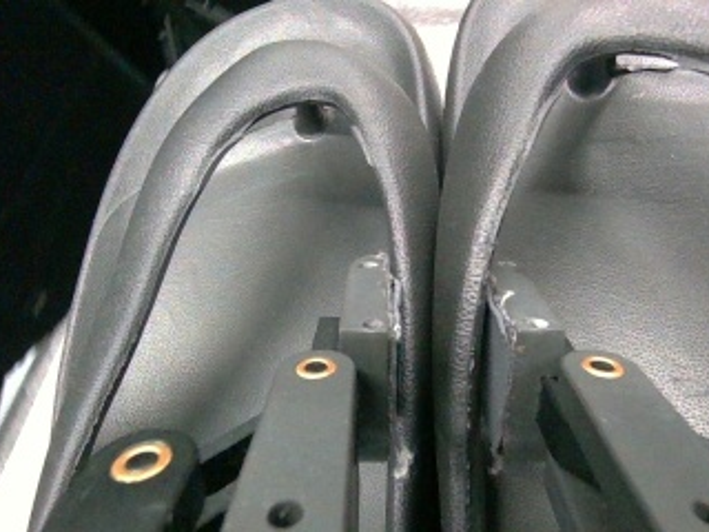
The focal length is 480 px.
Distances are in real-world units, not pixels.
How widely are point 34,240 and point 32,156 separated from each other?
0.175m

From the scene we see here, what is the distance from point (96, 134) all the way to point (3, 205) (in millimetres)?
249

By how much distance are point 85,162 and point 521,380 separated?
1.242 metres

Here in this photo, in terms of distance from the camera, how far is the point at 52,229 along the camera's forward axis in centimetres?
109.0

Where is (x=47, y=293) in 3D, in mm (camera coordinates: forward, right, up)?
(1117, -677, -62)

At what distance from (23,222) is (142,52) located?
492mm

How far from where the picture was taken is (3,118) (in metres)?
0.963

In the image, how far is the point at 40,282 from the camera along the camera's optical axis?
1.098 meters

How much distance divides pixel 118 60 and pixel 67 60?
0.130 meters

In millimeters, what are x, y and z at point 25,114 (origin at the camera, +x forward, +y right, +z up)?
(994, -644, 299)

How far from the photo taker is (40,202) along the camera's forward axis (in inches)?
41.56

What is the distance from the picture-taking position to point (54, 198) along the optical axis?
1077 millimetres

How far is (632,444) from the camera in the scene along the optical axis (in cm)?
5.9

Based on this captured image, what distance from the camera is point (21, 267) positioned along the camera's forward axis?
41.46 inches

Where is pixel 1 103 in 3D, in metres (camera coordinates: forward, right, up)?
(0.952, -0.660, 0.306)

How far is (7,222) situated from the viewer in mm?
1009

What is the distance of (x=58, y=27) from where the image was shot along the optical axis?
3.342 feet
